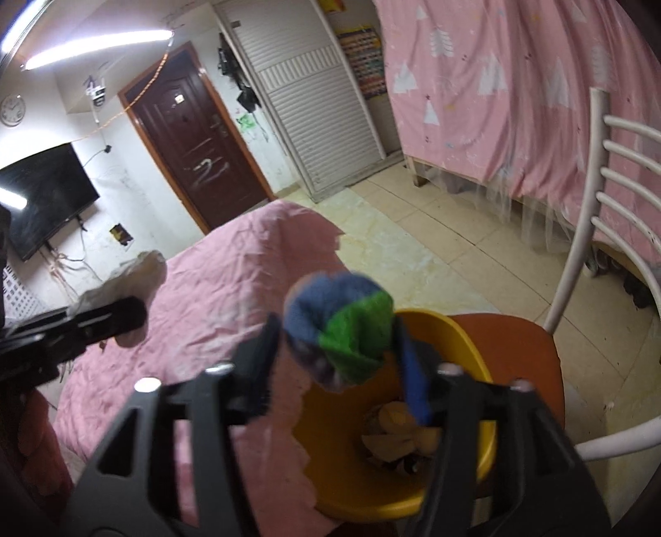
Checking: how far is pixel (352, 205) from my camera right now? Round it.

189 cm

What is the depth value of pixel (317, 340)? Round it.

9 cm

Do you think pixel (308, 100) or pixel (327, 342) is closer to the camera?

pixel (327, 342)

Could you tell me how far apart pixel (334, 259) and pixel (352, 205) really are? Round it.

152 cm

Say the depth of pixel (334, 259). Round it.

44 cm

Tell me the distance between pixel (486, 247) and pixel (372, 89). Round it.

163 cm

